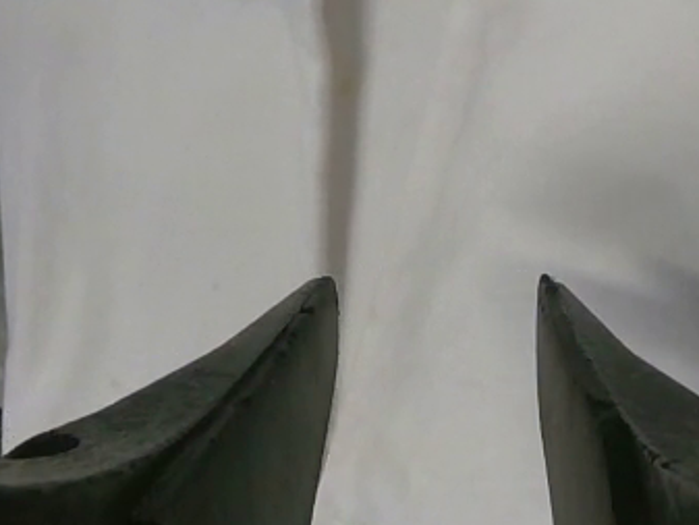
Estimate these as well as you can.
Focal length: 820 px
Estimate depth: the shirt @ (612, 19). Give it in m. Around 0.160 m.
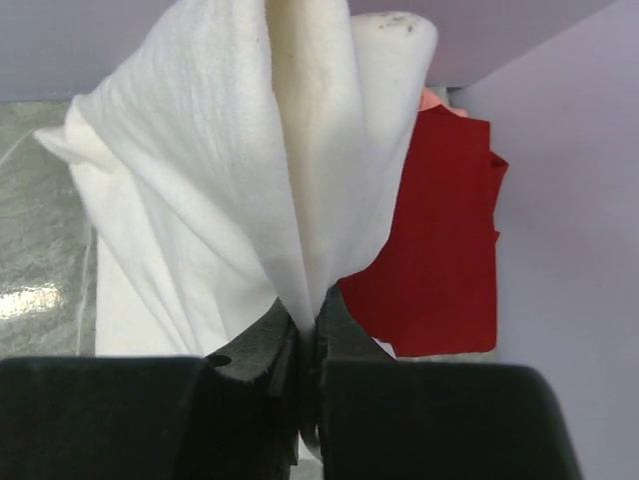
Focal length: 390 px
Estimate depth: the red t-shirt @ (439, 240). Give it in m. Around 0.341 m.
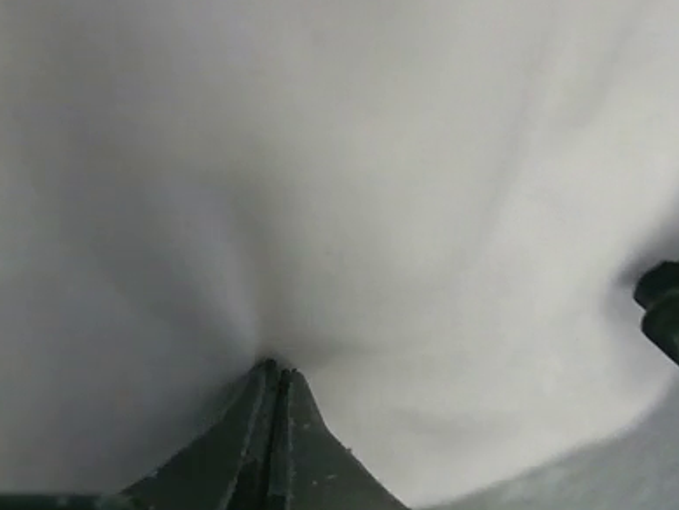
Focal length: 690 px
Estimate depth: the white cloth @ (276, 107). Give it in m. Around 0.128 m.
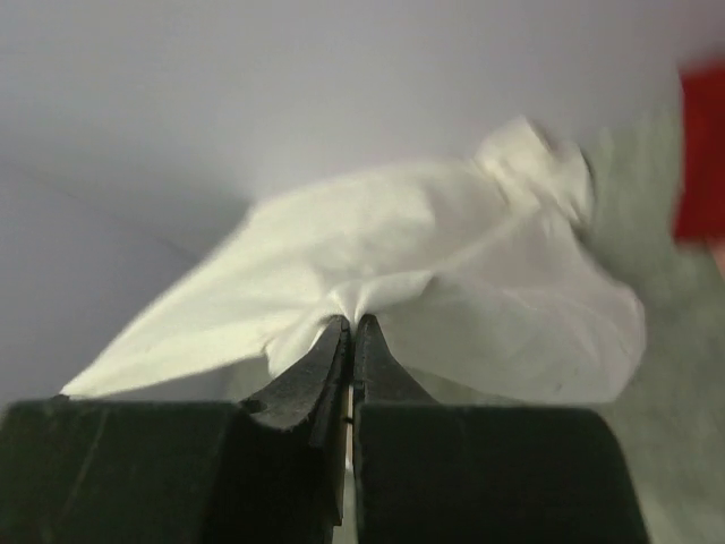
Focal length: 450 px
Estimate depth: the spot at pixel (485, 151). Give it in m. Around 0.593 m.
